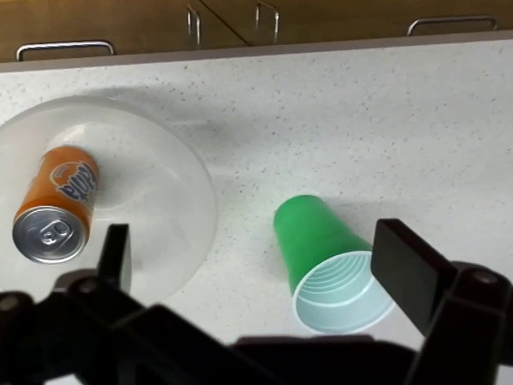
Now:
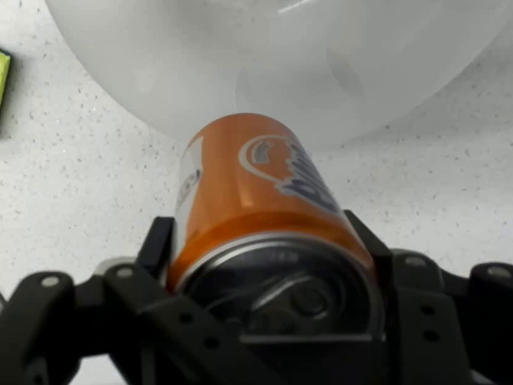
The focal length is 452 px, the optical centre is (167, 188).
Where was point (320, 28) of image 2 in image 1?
hidden
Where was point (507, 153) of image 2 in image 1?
[239, 320]
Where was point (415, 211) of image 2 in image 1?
hidden
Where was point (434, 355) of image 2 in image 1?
on the gripper
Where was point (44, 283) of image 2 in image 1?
on the gripper
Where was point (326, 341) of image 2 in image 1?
on the gripper
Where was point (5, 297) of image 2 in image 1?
out of view
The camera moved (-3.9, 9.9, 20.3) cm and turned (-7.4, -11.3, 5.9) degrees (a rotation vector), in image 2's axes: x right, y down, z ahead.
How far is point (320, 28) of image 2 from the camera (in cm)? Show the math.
In image 1: hidden, so can't triangulate
Depth ~ 26.5 cm
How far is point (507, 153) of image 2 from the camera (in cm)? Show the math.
In image 1: (239, 320)
Lens distortion: small
With the camera's turn undone = (239, 320) rotated by (7.4, 11.3, -5.9) degrees = (342, 251)
Parallax in x = 342 - 507 = -165 px
Pixels from centre = 342 - 167 = 175 px
Depth = (focal length * move right - pixels from centre * move ahead) / parallax = (452 * (-3.9) - 175 * 20.3) / (-165) = (-1762.8 - 3552.5) / (-165) = -5315.3 / (-165) = 32.2 cm
